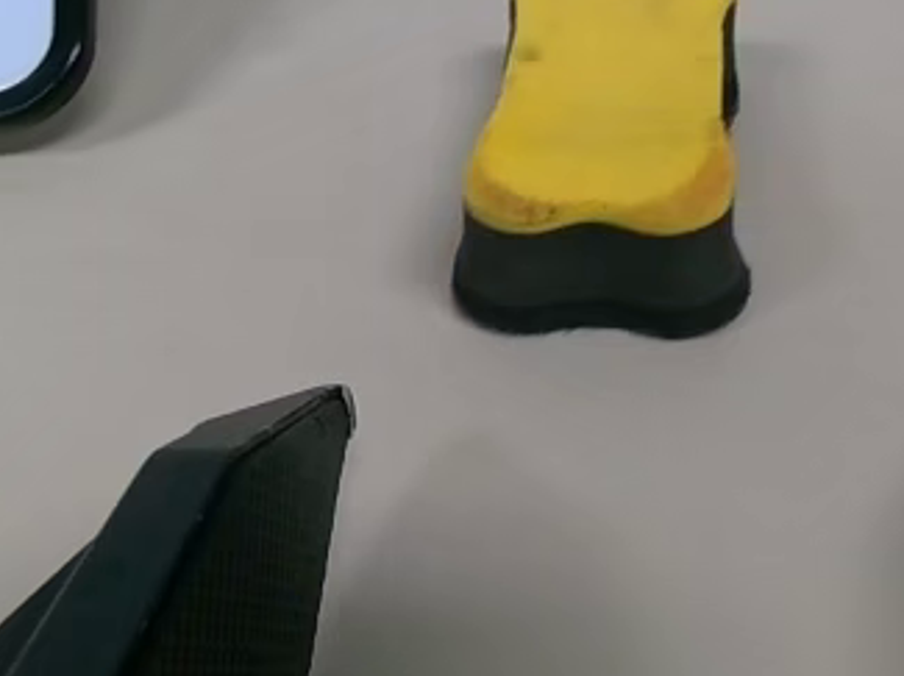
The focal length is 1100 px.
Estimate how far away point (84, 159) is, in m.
0.17
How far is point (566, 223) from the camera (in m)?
0.12
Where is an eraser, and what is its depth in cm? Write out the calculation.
Pixel: (607, 146)
Opposite edges: (474, 151), (735, 151)
Size in pixels = 735 − 474 = 261 px
Real size ≈ 3.1 cm
Depth = focal length × real size ÷ size in pixels = 1100 × 3.1 ÷ 261 = 13.1 cm
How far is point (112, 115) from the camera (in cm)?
17.6
